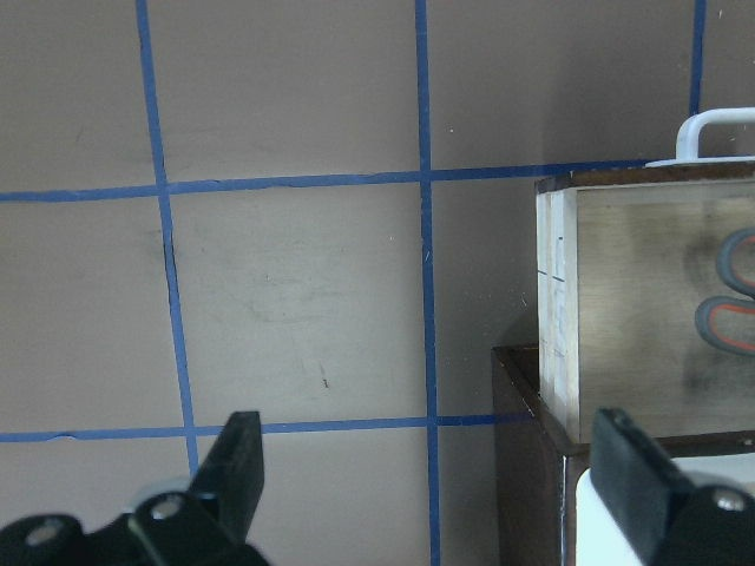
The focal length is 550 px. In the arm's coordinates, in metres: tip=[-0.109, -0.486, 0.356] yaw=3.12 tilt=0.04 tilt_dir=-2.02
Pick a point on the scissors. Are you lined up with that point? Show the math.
Scissors: at (711, 307)
Spot straight below the gripper: (402, 257)
Offset right in the image ~ 0.215 m
Offset up in the image ~ -0.022 m
Image right, in the arm's axes = (cos(yaw), sin(yaw)) = (cos(3.12), sin(3.12)) = (-1.000, 0.022)
Image up, in the arm's axes = (-sin(yaw), cos(yaw)) = (-0.022, -1.000)
Move = offset right * image right + offset up * image up = 0.215 * (-1.000, 0.022) + (-0.022) * (-0.022, -1.000) = (-0.215, 0.027) m
Target = tip + move = (-0.109, -0.486) + (-0.215, 0.027) = (-0.324, -0.459) m
Distance to move = sqrt((-0.215)**2 + 0.027**2) = 0.217 m
Lined up (within 0.02 m)? 0.217 >= 0.02, so no
